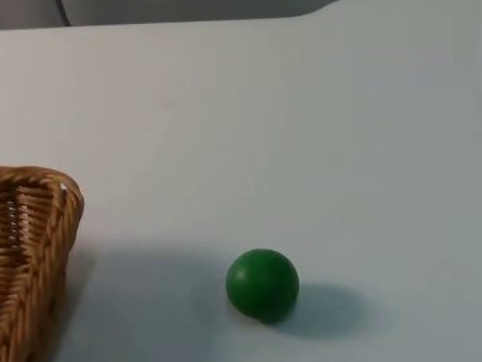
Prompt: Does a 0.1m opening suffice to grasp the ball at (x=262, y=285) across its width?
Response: Yes

